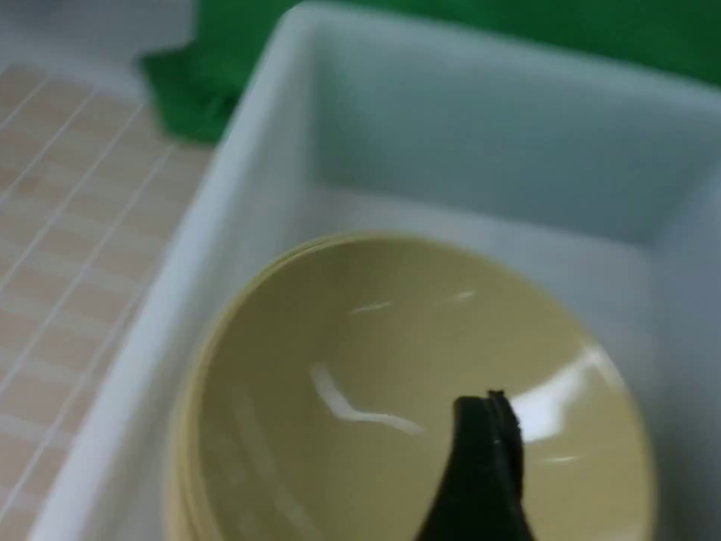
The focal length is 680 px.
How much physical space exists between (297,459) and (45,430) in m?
0.215

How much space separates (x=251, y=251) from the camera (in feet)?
1.494

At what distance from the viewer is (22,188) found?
610 millimetres

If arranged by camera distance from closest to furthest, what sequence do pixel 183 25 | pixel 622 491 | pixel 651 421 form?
pixel 622 491
pixel 651 421
pixel 183 25

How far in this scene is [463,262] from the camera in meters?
0.382

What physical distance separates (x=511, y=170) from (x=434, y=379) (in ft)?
0.862

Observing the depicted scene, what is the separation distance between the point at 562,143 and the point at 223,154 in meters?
0.283

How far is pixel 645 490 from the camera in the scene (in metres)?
0.315

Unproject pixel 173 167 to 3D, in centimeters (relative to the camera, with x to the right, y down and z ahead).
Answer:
(-17.3, -9.5, 64.0)

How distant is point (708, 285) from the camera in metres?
0.506

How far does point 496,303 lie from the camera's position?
383 mm

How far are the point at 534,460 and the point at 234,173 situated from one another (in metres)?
0.246

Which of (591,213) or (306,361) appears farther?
(591,213)

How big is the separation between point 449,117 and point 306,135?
0.120 metres

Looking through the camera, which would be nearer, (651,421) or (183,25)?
(651,421)

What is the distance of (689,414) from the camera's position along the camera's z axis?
48.9 centimetres

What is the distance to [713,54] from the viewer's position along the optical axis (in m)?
0.543

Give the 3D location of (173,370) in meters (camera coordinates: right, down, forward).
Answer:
(-0.097, 0.052, 0.357)

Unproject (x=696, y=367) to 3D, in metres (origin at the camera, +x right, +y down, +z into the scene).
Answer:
(0.250, 0.072, 0.495)

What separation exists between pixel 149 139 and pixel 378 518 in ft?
1.493

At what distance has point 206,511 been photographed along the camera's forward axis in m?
0.265

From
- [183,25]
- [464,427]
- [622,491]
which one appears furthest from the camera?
[183,25]

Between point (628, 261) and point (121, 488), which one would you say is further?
point (628, 261)
